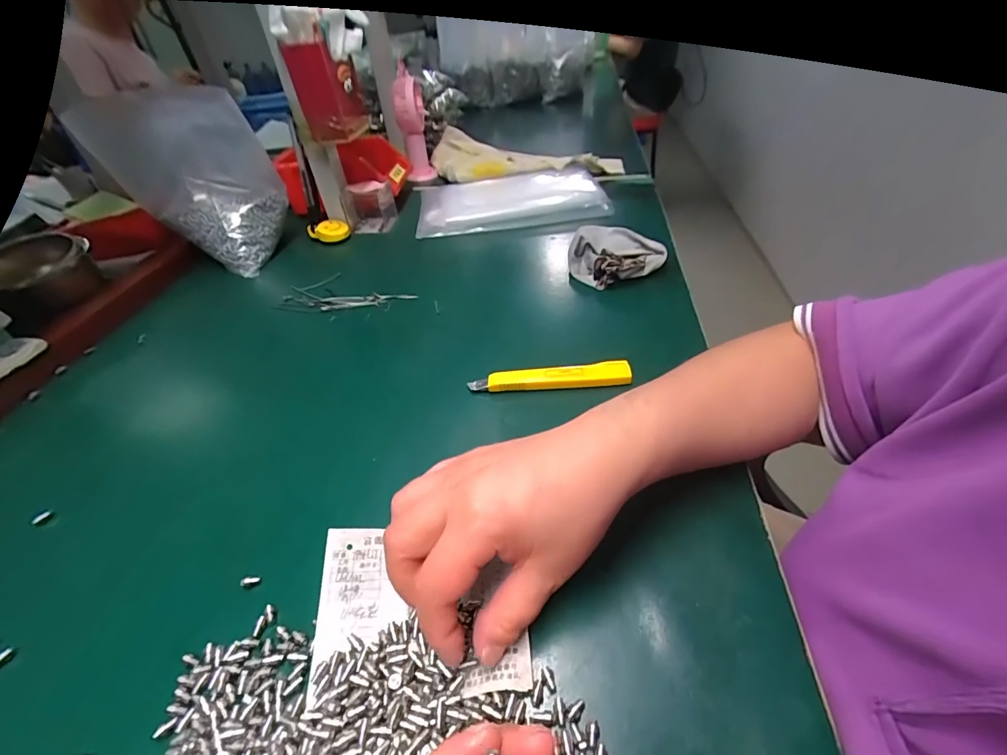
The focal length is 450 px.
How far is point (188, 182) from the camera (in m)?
0.510
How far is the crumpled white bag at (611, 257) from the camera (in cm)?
49.4
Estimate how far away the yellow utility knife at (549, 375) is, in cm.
36.4
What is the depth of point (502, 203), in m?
0.657
